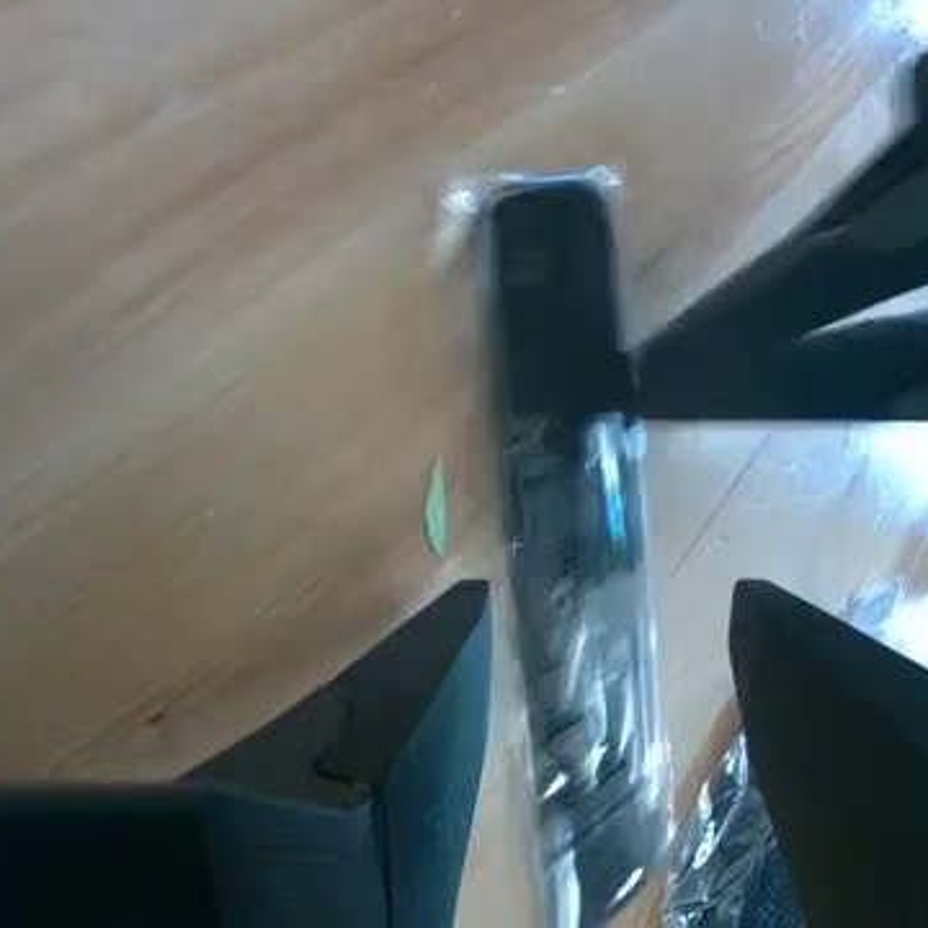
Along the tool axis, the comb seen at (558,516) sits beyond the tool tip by 2.3 cm.
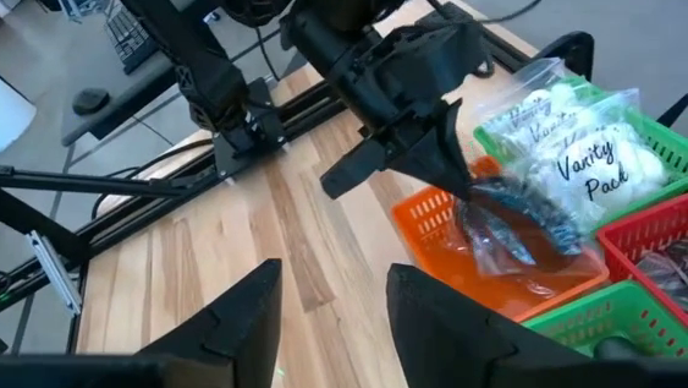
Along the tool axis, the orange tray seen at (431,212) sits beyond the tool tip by 28.9 cm.
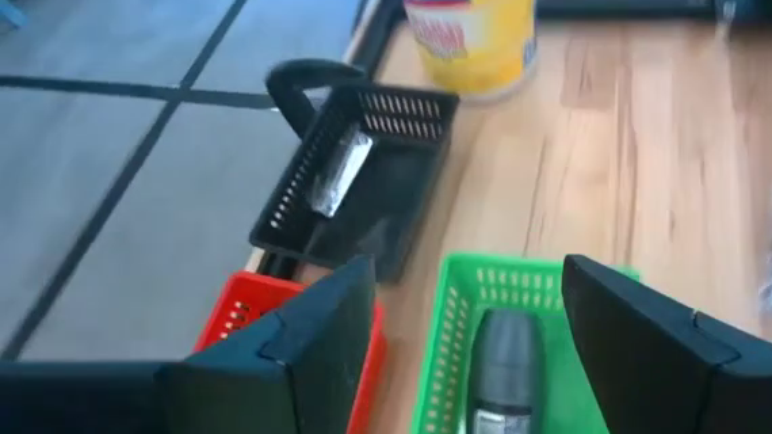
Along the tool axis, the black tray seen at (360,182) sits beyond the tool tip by 26.0 cm.
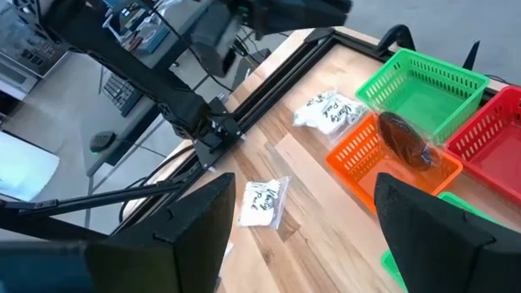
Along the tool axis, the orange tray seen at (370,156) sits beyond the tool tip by 31.8 cm.
